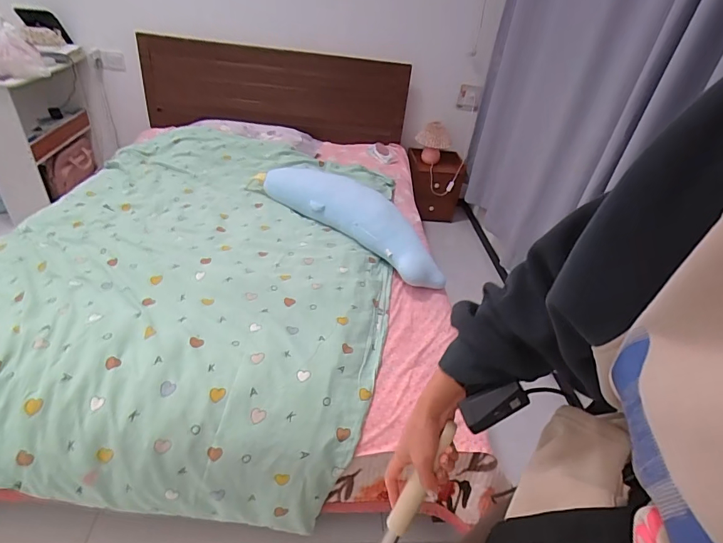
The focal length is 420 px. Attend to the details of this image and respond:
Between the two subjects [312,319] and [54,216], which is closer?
[312,319]

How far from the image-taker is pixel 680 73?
3.576ft

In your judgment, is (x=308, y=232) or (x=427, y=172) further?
(x=427, y=172)

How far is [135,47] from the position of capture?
211.8 cm

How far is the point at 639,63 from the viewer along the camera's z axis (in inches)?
63.24

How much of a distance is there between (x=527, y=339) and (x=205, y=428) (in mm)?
786

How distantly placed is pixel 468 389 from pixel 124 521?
1.128 m

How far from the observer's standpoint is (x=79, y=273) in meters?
1.221

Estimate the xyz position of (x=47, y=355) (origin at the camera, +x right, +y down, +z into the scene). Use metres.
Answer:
(-0.733, 0.195, 0.980)

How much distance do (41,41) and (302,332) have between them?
193.8 cm

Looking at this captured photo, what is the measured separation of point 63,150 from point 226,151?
2.815 feet

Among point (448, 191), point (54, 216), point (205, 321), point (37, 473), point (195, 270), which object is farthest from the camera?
point (448, 191)

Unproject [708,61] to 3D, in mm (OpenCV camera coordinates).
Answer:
(883, -534, 1067)

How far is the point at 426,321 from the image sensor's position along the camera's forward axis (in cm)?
138.4

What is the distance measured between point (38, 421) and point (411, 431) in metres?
0.865

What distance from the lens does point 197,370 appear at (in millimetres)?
1007

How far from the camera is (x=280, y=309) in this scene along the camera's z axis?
1216 millimetres

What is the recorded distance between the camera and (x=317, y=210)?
163.5 cm

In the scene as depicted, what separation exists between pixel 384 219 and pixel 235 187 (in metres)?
0.667

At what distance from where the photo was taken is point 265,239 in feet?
4.951

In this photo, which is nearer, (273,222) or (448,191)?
(273,222)

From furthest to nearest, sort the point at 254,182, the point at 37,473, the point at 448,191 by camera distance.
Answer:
the point at 448,191 → the point at 254,182 → the point at 37,473

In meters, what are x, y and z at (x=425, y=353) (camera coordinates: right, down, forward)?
(0.190, 0.244, 1.246)
